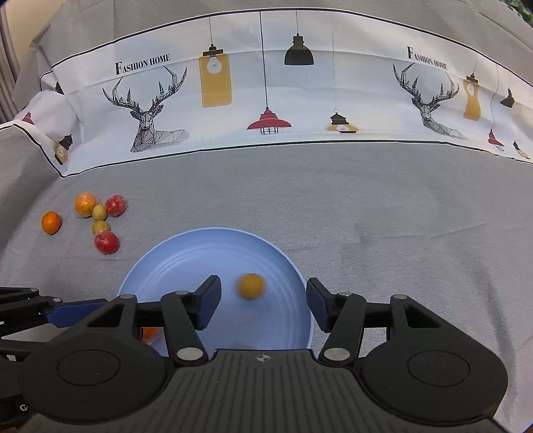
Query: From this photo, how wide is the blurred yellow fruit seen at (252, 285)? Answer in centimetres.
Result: 3
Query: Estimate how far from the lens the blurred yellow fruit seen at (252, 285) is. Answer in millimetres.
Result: 238
